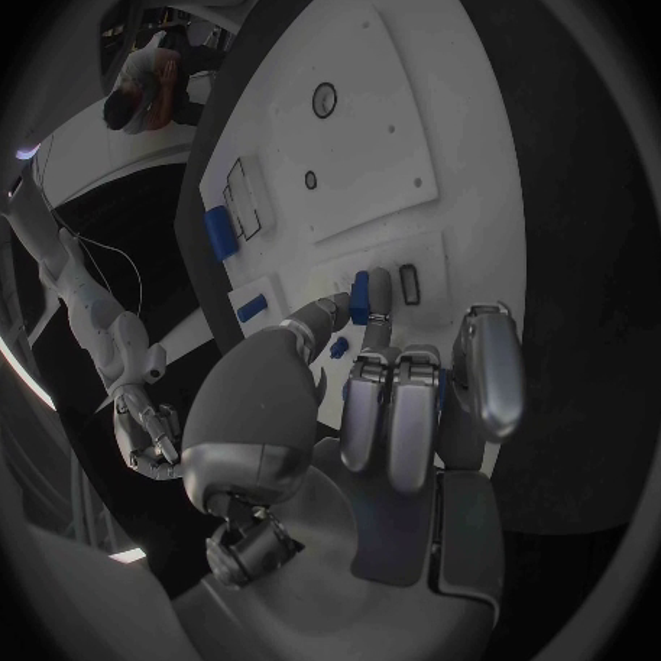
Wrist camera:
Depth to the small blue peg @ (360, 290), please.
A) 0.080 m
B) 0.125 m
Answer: B)
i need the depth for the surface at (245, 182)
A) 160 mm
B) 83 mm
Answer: A)
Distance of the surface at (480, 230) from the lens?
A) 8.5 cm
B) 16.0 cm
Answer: A)
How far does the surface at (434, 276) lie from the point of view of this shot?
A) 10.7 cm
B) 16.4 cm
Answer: A)
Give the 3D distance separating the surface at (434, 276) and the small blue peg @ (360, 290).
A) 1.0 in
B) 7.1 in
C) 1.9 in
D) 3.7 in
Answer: C)
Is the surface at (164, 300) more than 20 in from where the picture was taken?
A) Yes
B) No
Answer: A)
